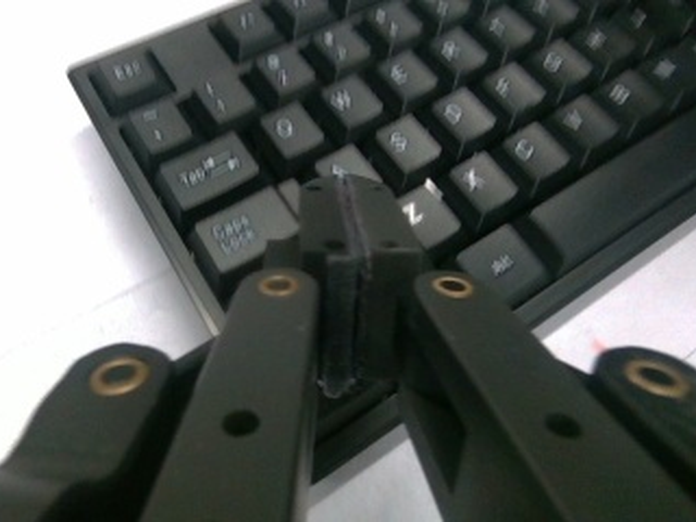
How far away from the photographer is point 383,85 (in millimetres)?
133

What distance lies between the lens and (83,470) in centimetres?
4.5

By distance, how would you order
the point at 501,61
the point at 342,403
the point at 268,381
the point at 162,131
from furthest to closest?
the point at 501,61, the point at 162,131, the point at 342,403, the point at 268,381

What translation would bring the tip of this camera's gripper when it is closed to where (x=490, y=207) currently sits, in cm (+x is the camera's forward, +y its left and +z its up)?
(1.1, -3.9, 0.8)

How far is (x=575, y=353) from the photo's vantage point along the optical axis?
4.94 inches

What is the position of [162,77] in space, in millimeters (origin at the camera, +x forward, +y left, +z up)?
(128, 52, 52)

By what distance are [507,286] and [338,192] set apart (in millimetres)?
47

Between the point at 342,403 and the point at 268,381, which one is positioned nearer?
the point at 268,381

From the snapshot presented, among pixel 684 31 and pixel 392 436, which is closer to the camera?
pixel 392 436

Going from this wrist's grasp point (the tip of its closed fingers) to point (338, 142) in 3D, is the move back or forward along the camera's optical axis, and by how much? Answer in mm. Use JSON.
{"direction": "forward", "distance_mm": 18}

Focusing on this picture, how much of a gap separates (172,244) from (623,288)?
120 mm

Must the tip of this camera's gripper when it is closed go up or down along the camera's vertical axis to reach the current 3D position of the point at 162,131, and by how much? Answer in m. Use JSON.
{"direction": "up", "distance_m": 0.029}

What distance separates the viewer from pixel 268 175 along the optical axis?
12.0cm

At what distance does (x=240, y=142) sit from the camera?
11.8 centimetres

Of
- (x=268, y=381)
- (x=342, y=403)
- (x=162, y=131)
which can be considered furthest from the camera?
(x=162, y=131)

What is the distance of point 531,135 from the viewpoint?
0.425ft

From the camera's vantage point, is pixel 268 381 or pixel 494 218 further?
pixel 494 218

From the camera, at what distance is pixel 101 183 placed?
13.2 centimetres

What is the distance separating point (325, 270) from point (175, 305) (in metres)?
0.061

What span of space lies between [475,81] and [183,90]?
84 mm

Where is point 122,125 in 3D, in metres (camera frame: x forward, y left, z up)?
(0.120, 0.060, 0.036)

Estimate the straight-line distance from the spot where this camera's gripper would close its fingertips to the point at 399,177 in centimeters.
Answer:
2.8

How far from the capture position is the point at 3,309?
11.3 cm

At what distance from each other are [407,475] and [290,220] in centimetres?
6.4

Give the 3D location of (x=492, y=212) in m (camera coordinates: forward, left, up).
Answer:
(0.119, -0.035, 0.012)

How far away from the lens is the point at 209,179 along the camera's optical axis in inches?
4.43
